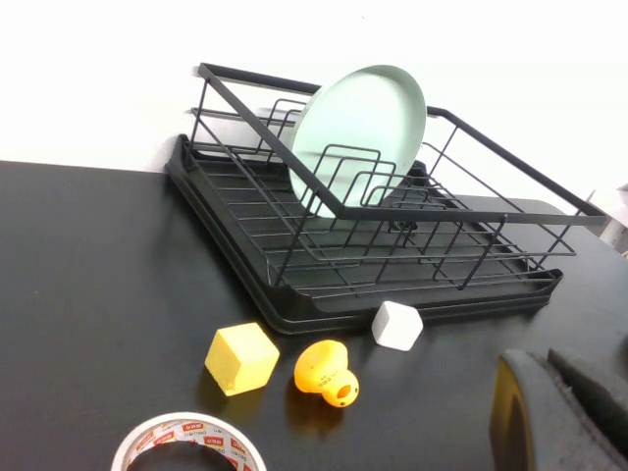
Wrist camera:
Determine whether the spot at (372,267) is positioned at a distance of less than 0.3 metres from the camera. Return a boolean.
false
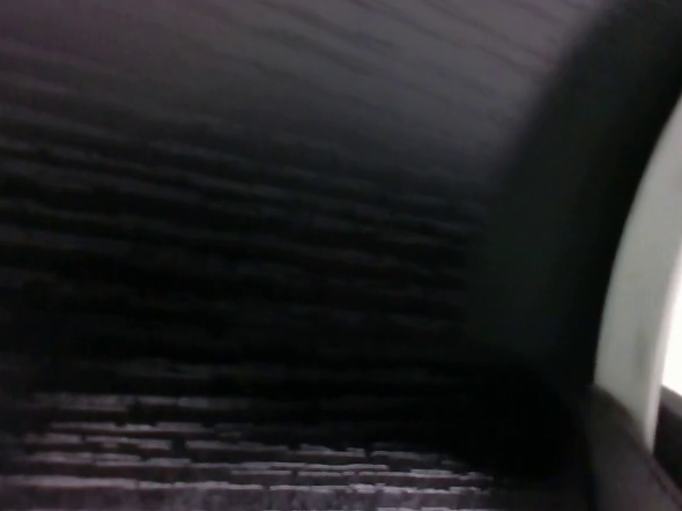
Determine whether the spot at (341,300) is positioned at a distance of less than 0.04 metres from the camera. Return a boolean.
false
